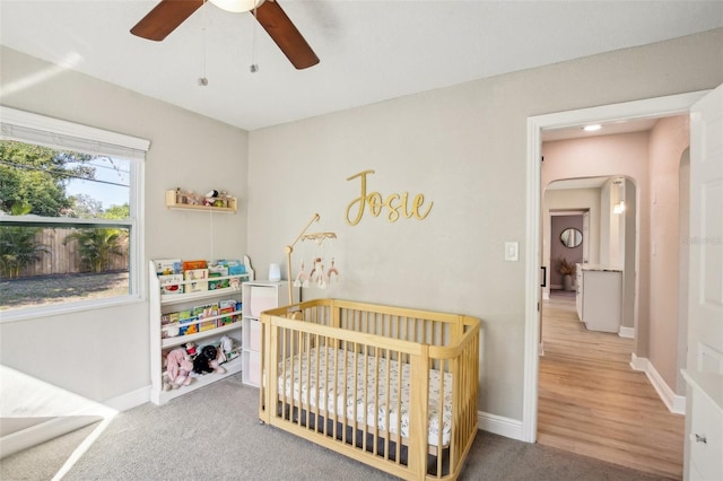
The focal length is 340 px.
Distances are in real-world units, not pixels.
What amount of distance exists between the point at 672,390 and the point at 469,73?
9.41 feet

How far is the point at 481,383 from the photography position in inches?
91.4

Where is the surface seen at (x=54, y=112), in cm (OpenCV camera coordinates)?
(-199, -83, 219)

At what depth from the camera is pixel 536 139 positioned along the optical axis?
2.15m

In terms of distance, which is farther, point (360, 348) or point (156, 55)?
point (360, 348)

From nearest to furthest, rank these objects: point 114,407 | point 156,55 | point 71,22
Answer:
point 71,22 < point 156,55 < point 114,407

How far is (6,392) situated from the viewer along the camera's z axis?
199 centimetres

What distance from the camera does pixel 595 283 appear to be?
4961mm

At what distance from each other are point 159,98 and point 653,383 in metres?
4.92

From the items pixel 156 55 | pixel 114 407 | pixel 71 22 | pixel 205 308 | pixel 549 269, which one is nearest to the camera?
pixel 71 22

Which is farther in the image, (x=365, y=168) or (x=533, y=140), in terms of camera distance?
(x=365, y=168)

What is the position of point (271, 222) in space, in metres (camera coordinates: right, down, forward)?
(-0.90, -0.17, 3.37)

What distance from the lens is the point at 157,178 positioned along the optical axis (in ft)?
9.02

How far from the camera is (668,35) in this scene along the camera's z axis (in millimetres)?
1802

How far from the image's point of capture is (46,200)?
2.22 meters

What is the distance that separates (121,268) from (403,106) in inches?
98.6

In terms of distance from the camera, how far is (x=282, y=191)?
3.28m

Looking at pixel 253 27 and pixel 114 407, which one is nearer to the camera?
pixel 253 27

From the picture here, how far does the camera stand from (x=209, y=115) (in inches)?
121

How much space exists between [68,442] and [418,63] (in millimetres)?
3247

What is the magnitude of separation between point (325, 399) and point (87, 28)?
2442mm

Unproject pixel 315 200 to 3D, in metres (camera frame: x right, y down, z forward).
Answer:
(-0.42, -0.36, 3.07)

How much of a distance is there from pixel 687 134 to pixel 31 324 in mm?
4702
